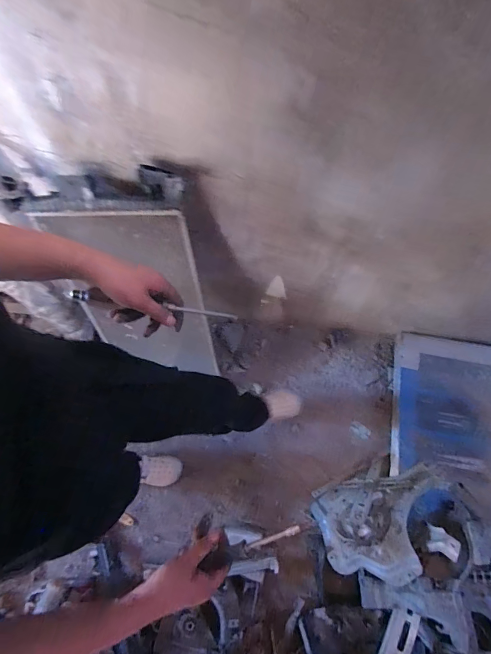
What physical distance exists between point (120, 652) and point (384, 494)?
1009 mm

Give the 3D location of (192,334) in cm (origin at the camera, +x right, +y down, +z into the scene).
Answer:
(-16.8, 3.7, 116.6)

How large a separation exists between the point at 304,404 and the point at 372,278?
59.1 centimetres

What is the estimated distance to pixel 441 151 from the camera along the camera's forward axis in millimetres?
710

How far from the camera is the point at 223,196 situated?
2.944ft

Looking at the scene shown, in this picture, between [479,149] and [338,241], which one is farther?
[338,241]

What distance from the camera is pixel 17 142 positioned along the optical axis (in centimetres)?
83.6

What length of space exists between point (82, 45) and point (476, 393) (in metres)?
1.584

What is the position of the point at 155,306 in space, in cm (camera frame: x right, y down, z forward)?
(-11.8, -2.2, 48.3)

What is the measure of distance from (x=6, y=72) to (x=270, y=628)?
61.38 inches

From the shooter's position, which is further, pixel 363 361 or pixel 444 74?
pixel 363 361

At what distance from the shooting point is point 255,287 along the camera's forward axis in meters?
1.289

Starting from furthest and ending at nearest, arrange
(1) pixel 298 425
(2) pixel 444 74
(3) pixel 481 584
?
(1) pixel 298 425 > (3) pixel 481 584 > (2) pixel 444 74

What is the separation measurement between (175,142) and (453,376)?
51.28 inches

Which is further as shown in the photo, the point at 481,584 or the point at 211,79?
the point at 481,584

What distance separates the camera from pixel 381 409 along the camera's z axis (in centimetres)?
138.4

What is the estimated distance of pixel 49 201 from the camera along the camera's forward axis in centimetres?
87.3

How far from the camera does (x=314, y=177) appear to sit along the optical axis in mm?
791

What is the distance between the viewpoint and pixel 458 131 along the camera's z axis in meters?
0.679

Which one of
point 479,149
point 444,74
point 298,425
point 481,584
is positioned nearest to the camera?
point 444,74

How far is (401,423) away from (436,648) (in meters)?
0.735

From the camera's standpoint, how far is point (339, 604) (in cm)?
107.1

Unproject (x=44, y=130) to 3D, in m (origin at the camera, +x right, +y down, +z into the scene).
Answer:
(-0.408, -0.389, 0.807)
